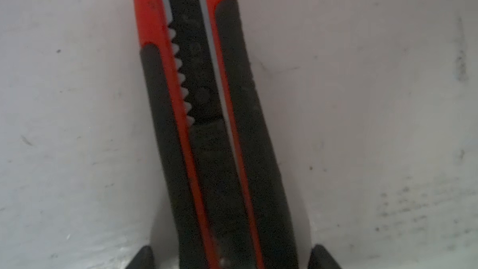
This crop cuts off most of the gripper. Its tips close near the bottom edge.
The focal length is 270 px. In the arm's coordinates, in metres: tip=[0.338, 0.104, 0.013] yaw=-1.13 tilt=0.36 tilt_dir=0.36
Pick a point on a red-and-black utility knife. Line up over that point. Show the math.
Red-and-black utility knife: pixel (239, 266)
Where the gripper would land: (232, 259)
Error right in the image: about 0.003 m
Error up in the image: about 0.008 m (measured in the arm's xy plane; from this camera angle, the point appears below the landing spot)
Image right, in the arm's axes = (cos(yaw), sin(yaw)) = (cos(-1.13), sin(-1.13)) = (0.427, -0.904)
Image up, in the arm's axes = (-sin(yaw), cos(yaw)) = (0.904, 0.427)
Move = error right * image right + error up * image up = 0.003 * (0.427, -0.904) + 0.008 * (0.904, 0.427) = (0.009, 0.001) m
New position = tip + move = (0.338, 0.104) + (0.009, 0.001) = (0.347, 0.105) m
Distance to move = sqrt(0.009^2 + 0.001^2) = 0.009 m
Already lined up (within 0.02 m)? 0.009 < 0.02, so yes
